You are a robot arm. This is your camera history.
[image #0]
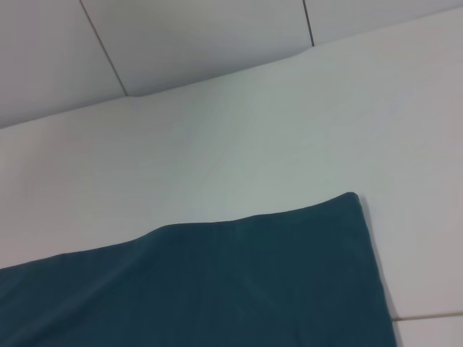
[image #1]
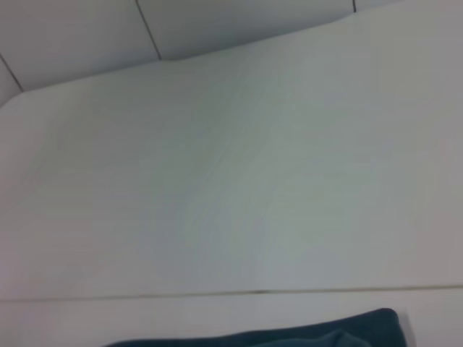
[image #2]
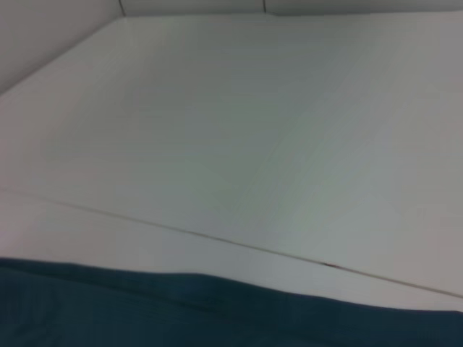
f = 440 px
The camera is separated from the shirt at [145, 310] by 37.5 cm.
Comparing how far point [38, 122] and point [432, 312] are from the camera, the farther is point [38, 122].
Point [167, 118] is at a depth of 63.6 cm.
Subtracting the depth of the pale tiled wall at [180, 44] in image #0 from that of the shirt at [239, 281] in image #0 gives -39.8 cm.
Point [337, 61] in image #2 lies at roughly 66.5 cm from the camera.
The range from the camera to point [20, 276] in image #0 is 51.4 cm.
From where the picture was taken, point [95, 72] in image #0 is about 85.4 cm away.
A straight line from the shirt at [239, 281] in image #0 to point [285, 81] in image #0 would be 40.7 cm long.
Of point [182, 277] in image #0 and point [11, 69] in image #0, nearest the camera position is point [182, 277] in image #0.
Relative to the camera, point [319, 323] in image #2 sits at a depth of 33.6 cm.
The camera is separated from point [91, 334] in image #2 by 36.7 cm.
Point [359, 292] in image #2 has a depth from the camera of 35.1 cm.
